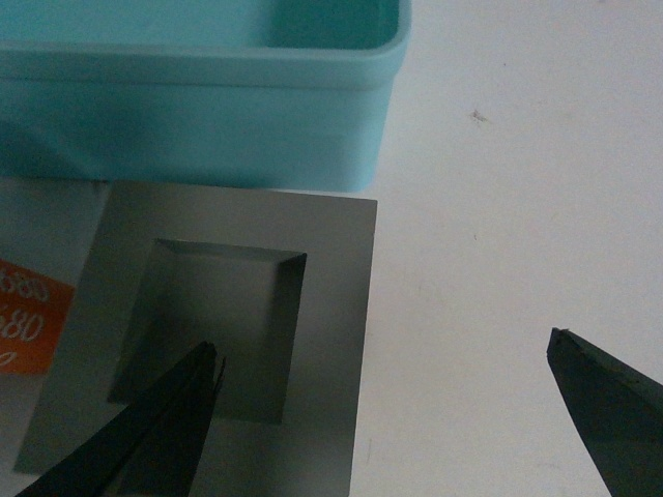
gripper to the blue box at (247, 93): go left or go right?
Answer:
left
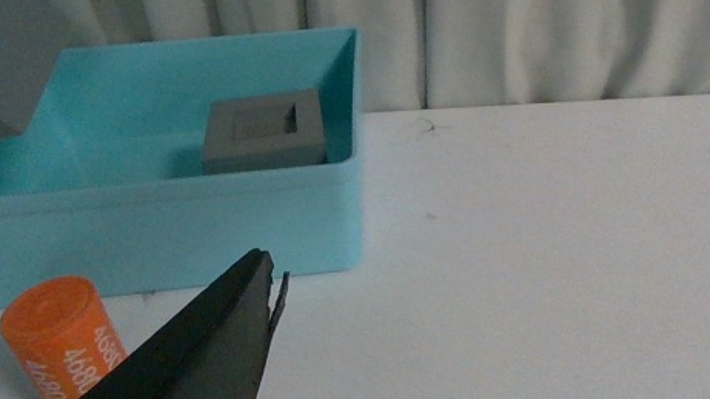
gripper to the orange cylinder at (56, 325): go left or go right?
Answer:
left
